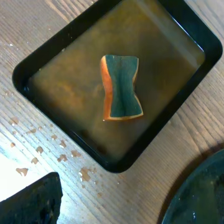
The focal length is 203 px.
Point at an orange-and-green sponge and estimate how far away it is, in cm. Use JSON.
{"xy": [121, 87], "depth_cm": 28.0}
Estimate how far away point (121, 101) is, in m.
0.279
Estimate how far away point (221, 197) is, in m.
0.090
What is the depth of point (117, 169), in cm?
29.4
